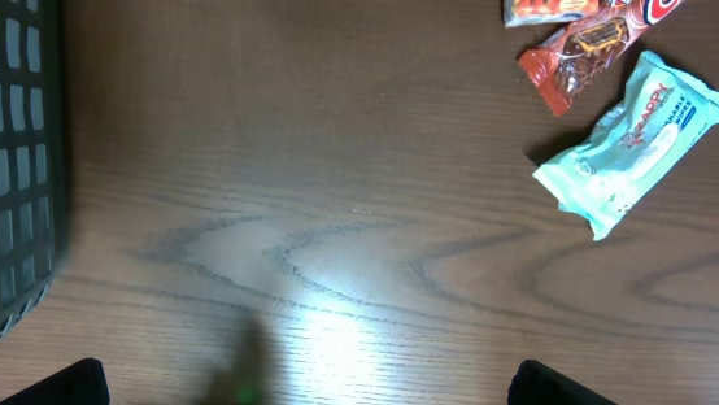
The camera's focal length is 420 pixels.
Does the TCP fall short of the pale teal pack seen at <605, 173> after 110 mm along its heading?
a. Yes b. No
a

Lateral shift needed to align the end effector with the pale teal pack seen at <605, 173>?
a. right 208 mm b. left 208 mm
a

Looking down from my wrist, is the red-and-orange snack packet seen at <561, 65> off to my left?
a. Yes b. No
b

Ignoring left-right and up-down, how far ahead of the fingers along the gripper's axis is the red-and-orange snack packet seen at <561, 65>?
a. 946 mm b. 604 mm c. 386 mm d. 247 mm
d

Given the wrist camera frame, should the end effector be moved up or down to point directly at the red-and-orange snack packet seen at <561, 65>?
a. down b. up
b

